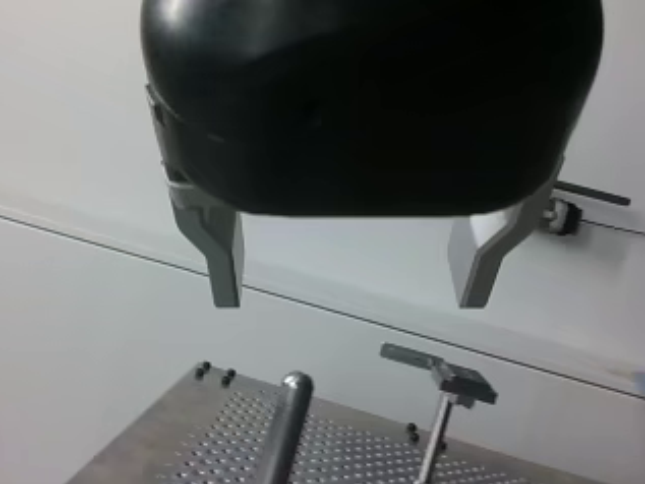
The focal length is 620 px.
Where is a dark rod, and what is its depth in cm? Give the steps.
Position in the image: (291, 405)
Opposite edges: (269, 427), (300, 436)
Size in the image = √((300 - 269)² + (436 - 427)²) = 32 px
Physical size ≈ 1.2 cm
Distance = focal length × physical size / size in the image = 620 × 1.2 / 32 = 23.2 cm
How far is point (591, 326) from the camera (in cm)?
134.5
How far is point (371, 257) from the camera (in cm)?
136.9
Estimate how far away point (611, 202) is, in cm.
125.4
